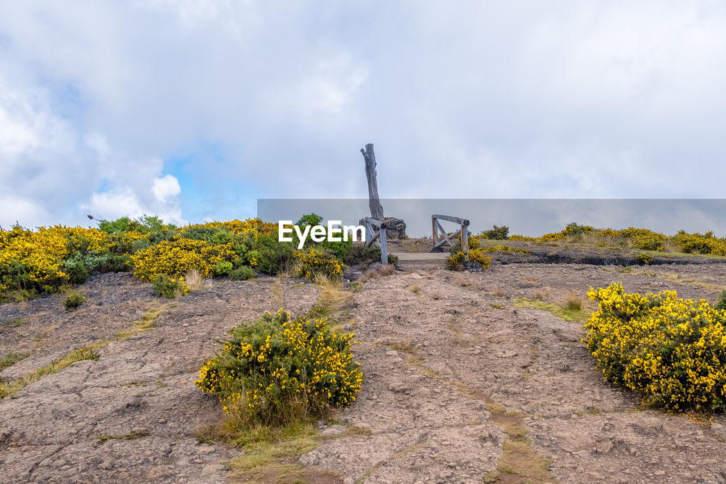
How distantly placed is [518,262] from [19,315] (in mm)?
13308

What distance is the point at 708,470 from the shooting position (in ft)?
12.5

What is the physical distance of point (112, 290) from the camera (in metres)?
11.8

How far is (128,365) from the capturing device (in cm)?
732

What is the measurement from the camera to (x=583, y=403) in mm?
5270

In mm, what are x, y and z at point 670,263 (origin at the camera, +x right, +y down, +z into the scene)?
(9925, 692, 15692)

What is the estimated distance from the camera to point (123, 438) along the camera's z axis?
5094 mm

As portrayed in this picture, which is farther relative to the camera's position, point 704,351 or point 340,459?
point 704,351

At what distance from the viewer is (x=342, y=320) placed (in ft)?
29.8

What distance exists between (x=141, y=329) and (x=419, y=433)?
6.18 m

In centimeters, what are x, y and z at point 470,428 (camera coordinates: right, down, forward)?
(103, 178, 475)

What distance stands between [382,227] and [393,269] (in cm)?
281

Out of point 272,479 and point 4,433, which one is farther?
point 4,433

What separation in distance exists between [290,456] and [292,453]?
48 millimetres

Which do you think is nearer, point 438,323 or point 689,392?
point 689,392

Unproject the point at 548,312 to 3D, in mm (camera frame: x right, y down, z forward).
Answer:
(3233, 1225, 8572)

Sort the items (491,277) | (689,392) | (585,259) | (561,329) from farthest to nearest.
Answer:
(585,259) > (491,277) > (561,329) > (689,392)

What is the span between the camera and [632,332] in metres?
5.91

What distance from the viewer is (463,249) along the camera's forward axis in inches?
656

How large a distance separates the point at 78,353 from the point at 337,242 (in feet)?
26.8

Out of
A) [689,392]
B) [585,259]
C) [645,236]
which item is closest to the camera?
[689,392]

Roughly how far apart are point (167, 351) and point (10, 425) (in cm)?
248

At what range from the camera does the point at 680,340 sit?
5.32m
